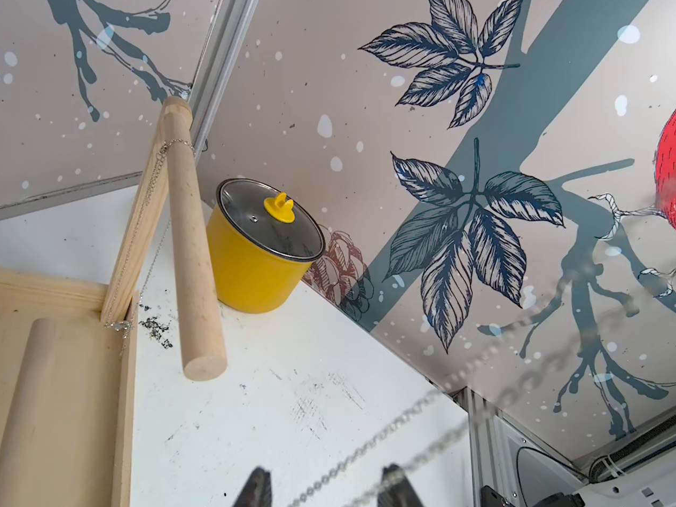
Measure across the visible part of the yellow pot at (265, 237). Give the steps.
Actual span ≈ 14.4 cm
Edge pixels: (212, 214), (297, 283)
Apparent span = √((297 - 212)² + (283 - 214)²) = 109 px
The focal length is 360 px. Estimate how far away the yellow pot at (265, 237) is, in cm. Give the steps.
Distance = focal length · actual span / apparent span = 360 · 14.4 / 109 = 47.6 cm
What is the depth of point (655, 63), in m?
0.447
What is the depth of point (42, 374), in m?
0.203
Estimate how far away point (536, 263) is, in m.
0.593
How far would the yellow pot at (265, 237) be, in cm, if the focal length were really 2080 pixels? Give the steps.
Distance = focal length · actual span / apparent span = 2080 · 14.4 / 109 = 274.8 cm
